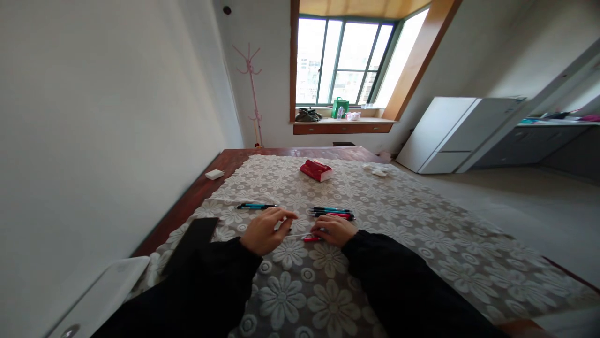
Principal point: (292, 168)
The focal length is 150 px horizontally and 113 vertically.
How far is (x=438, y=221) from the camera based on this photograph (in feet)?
1.457

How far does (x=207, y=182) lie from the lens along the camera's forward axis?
0.636 meters

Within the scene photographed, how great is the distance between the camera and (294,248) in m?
0.366

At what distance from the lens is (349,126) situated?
1898mm

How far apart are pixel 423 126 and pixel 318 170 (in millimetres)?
1900

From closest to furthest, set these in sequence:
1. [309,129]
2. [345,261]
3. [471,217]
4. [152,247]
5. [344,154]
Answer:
[345,261]
[152,247]
[471,217]
[344,154]
[309,129]

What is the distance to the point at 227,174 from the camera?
685 mm

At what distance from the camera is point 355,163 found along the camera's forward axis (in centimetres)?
79.6

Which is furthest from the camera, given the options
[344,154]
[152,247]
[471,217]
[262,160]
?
[344,154]

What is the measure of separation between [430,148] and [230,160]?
218.3 cm

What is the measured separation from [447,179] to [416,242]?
207.1 cm

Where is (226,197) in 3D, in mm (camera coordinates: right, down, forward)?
(-244, 141, 537)

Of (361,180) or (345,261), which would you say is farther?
(361,180)

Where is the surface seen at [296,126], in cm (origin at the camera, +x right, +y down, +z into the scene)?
(6.3, -72.1, 191.8)

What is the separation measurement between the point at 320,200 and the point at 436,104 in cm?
203.6

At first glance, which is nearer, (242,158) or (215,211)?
(215,211)

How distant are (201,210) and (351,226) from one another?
0.470m

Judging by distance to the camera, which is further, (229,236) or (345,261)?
(229,236)

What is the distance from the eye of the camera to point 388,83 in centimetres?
205.1

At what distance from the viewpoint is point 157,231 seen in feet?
1.406

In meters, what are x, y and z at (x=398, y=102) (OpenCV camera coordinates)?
(1.362, -1.111, 1.846)

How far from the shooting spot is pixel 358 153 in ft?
3.080

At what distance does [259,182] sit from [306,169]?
229mm
